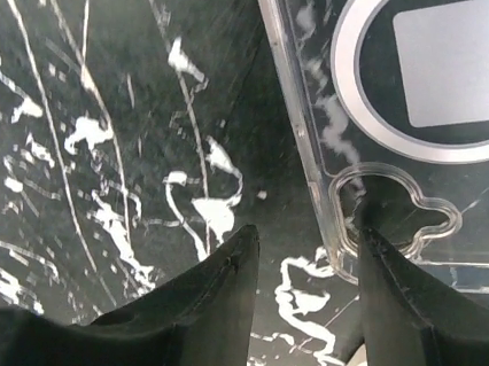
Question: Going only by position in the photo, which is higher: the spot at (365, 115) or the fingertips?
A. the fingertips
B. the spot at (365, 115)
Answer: B

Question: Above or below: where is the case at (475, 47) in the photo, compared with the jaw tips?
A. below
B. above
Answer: B

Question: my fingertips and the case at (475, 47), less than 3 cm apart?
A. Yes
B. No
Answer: B

